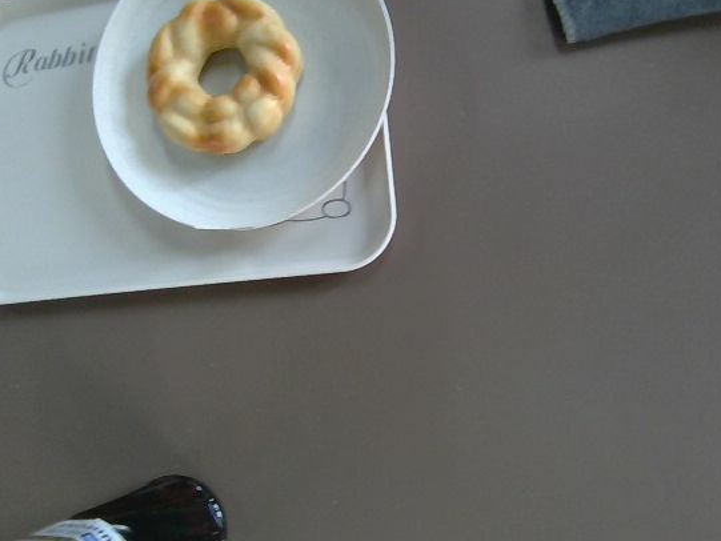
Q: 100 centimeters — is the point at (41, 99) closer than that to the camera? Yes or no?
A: Yes.
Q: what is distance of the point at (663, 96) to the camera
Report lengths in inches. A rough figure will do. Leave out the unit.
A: 14
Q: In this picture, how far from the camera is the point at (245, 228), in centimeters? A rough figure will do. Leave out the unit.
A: 37
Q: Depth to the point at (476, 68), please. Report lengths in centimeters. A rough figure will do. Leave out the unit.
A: 38
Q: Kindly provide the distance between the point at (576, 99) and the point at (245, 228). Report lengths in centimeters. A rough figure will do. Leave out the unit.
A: 21
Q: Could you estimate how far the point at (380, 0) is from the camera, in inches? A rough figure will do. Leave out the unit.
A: 14
